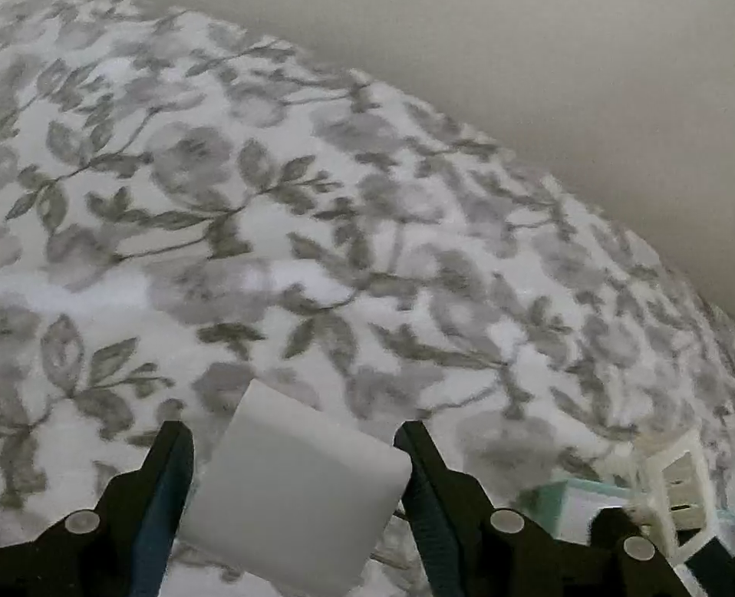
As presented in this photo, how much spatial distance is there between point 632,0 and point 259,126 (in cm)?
36.2

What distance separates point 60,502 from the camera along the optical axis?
18.1 cm

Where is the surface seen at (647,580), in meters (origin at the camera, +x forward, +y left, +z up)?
(0.059, -0.050, -0.046)

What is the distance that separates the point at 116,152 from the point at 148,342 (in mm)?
154

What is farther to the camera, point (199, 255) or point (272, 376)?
point (199, 255)

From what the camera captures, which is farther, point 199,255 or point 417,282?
point 417,282

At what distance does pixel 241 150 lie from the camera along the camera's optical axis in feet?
1.077

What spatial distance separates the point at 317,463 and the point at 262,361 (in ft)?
0.555

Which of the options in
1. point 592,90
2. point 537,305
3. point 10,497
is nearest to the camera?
point 10,497

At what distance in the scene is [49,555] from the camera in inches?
2.15

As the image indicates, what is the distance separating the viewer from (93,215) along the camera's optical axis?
0.264 meters

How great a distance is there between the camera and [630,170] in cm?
44.6

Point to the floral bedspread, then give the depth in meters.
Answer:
[60,284], 0.227 meters

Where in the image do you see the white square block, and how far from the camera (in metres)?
[297,510], 0.090 metres

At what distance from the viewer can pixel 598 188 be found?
0.476 meters

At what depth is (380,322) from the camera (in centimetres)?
28.9

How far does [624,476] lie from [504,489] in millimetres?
114

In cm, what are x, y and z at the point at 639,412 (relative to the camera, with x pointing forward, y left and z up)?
(32.9, -22.4, -8.8)

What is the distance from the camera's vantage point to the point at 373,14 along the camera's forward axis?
0.407 meters
